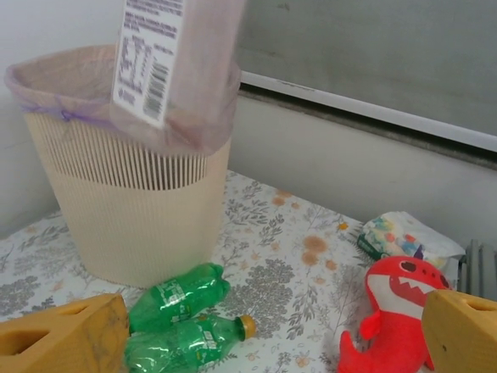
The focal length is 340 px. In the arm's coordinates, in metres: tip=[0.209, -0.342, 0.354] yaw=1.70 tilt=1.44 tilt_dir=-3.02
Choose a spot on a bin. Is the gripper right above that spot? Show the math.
Bin: at (127, 210)
Where the gripper would land: below the picture
Gap right in the picture ≈ -0.160 m
Gap up in the picture ≈ 0.259 m
Picture right, in the arm's axes = (cos(yaw), sin(yaw)) = (cos(1.70), sin(1.70)) = (-0.129, 0.992)
Picture up, in the arm's axes = (-sin(yaw), cos(yaw)) = (-0.992, -0.129)
Move = gap right * picture right + gap up * picture up = -0.160 * (-0.129, 0.992) + 0.259 * (-0.992, -0.129) = (-0.236, -0.192) m
Target = tip + move = (0.209, -0.342) + (-0.236, -0.192) = (-0.027, -0.534) m
Distance to move = sqrt((-0.236)^2 + (-0.192)^2) = 0.304 m
Lined up (within 0.02 m)? 0.304 >= 0.02, so no
